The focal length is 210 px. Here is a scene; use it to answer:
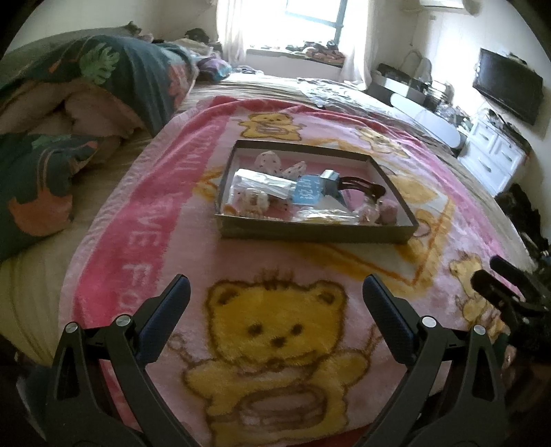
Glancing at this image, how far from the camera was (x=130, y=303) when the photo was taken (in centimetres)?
18.4

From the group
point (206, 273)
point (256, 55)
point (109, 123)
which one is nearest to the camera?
point (206, 273)

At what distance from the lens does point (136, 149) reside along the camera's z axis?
0.45m

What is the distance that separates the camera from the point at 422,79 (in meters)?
1.73

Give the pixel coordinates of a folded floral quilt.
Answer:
[103, 79]

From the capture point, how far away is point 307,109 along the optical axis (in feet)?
2.34

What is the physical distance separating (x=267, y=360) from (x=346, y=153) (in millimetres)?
419

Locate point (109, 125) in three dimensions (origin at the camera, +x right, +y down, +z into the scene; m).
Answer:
(-0.397, -0.225, 0.356)

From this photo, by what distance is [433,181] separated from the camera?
1.630ft

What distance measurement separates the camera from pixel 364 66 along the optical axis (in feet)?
6.72

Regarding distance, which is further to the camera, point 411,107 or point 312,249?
point 411,107

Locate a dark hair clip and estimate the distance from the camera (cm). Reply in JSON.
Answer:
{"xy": [362, 184], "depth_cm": 30.8}

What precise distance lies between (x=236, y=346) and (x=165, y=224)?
19.1cm

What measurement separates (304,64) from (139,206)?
2904 mm

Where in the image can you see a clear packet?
(262, 182)

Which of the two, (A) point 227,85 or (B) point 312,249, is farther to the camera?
(A) point 227,85

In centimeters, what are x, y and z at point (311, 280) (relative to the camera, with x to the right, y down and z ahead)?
(4.2, 7.1, 23.8)

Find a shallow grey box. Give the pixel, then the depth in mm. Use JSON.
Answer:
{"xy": [315, 236], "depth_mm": 270}

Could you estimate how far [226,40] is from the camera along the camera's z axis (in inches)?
71.56

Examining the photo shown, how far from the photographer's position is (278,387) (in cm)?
14.9

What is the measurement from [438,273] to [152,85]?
674mm

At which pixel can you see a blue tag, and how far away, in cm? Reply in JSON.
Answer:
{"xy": [307, 193], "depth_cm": 35.3}

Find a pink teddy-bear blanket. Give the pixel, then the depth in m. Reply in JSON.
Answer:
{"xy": [145, 248], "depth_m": 0.238}
